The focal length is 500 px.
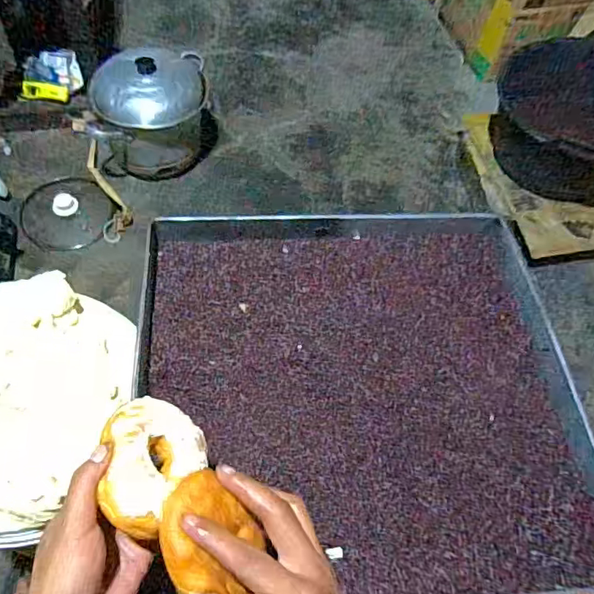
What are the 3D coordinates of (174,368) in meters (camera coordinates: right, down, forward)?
(-0.141, 0.082, 0.555)

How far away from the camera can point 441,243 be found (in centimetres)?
70.1

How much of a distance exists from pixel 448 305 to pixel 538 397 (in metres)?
0.152

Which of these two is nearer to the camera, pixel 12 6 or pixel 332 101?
pixel 12 6

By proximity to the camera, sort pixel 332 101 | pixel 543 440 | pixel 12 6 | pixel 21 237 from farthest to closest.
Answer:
pixel 332 101 > pixel 12 6 > pixel 21 237 > pixel 543 440

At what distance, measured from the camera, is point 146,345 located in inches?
22.37

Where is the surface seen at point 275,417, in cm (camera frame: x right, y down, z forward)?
(-2.4, 13.0, 52.7)

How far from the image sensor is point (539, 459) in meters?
0.542

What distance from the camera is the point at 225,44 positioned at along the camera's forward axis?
5.186 ft

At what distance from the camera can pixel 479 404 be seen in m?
0.559

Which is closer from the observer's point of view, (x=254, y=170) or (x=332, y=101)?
(x=254, y=170)

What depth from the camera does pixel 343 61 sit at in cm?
157.5

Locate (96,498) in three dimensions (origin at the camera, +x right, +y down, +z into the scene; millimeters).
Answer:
(-131, 132, 304)

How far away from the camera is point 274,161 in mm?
1336

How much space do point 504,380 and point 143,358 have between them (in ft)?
1.351

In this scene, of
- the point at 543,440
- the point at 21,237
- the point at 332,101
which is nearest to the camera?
the point at 543,440

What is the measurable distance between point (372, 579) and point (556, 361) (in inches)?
12.72

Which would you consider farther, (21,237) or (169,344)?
(21,237)

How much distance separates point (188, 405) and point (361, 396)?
187mm

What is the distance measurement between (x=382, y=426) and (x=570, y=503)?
0.199m

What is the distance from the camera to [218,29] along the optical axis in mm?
1633

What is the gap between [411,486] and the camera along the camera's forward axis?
0.505m

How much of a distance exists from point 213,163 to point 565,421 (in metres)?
1.040
